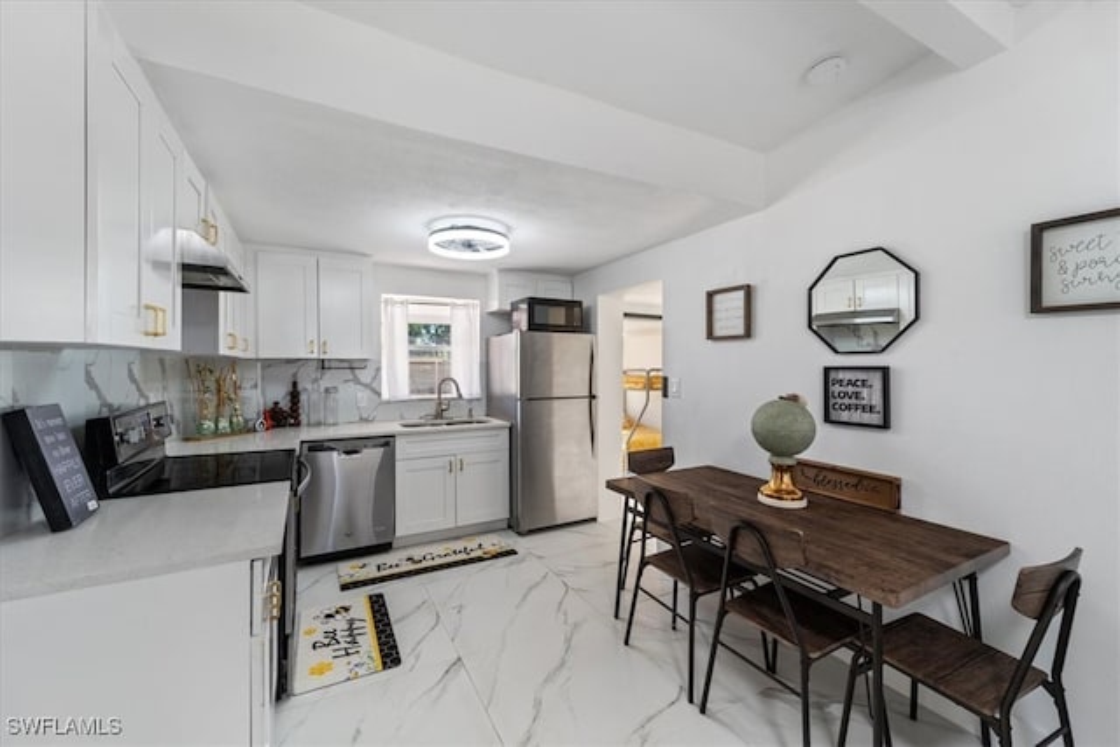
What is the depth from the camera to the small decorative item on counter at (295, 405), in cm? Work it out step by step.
Edge pixels: (295, 378), (294, 426)
True span across the line of sight ≈ 37.0 cm
Apparent span = √((295 - 294)² + (426 - 378)²) = 48 px
Focal length ≈ 470 px
Depth = focal length · true span / apparent span = 470 · 37.0 / 48 = 362.3 cm
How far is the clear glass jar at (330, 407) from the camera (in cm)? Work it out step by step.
Edge pixels: (330, 385), (330, 424)
True span across the line of sight ≈ 30.5 cm
Apparent span = 424 - 385 = 39 px
Depth = focal length · true span / apparent span = 470 · 30.5 / 39 = 367.6 cm
